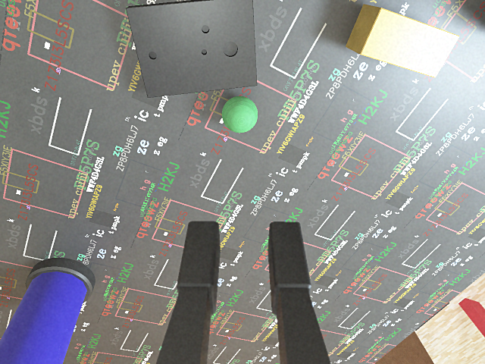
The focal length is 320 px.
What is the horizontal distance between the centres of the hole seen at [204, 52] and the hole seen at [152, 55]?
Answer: 50 millimetres
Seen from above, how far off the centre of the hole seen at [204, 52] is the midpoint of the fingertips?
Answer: 8 millimetres
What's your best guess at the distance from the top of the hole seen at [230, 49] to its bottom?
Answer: 5 millimetres
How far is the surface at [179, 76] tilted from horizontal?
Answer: 0°
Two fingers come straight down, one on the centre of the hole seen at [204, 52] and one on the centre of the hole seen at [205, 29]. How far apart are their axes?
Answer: 21 millimetres
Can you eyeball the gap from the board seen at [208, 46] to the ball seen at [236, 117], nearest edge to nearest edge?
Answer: 10 millimetres
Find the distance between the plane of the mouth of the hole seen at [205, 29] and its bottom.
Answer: 9 millimetres
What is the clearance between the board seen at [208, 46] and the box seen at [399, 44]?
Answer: 101 millimetres
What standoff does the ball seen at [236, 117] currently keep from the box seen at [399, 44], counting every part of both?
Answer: 114 millimetres
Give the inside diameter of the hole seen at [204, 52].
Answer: 5 millimetres
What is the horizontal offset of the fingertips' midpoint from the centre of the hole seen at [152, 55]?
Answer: 57 millimetres
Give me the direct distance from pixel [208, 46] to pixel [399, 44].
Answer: 188 millimetres
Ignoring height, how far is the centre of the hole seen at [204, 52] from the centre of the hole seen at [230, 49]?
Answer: 26 millimetres
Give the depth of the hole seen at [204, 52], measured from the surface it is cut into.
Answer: 7 millimetres
